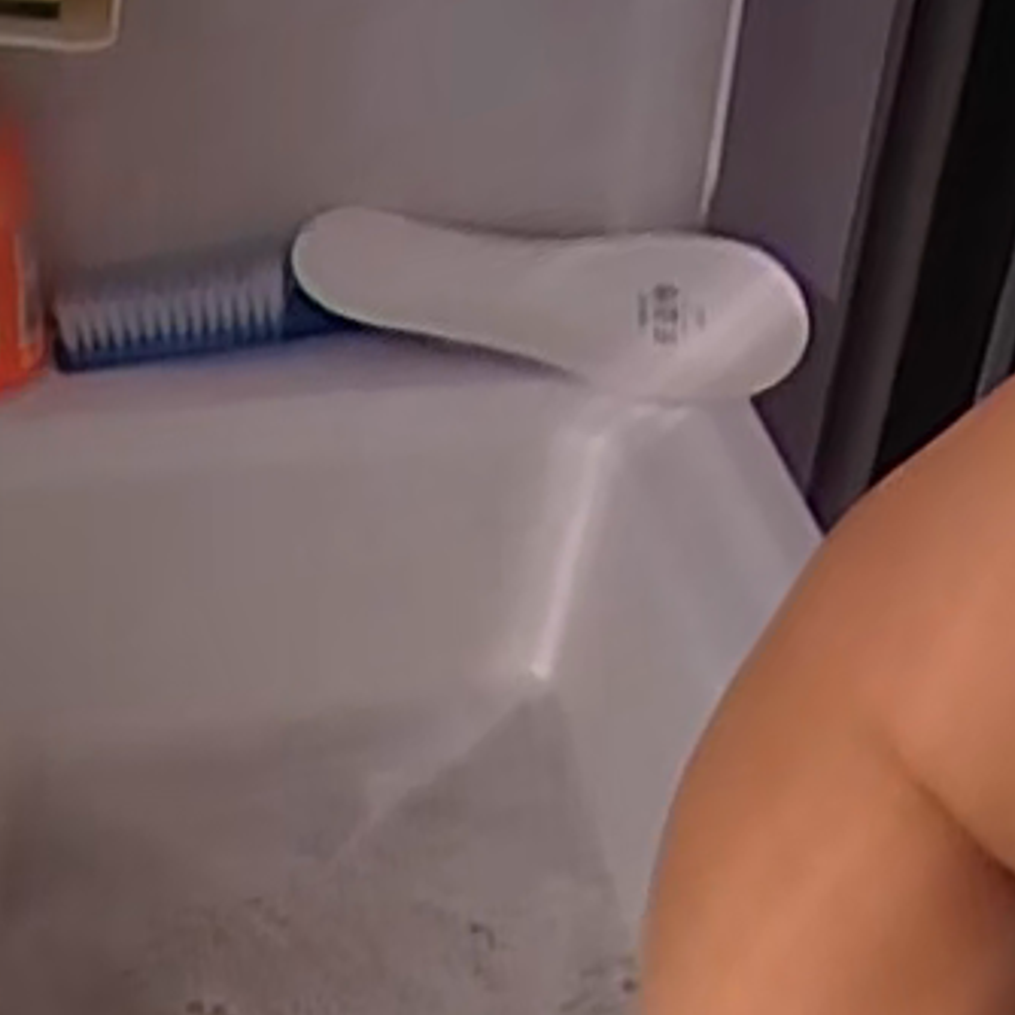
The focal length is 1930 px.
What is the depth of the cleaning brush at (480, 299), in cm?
75.8
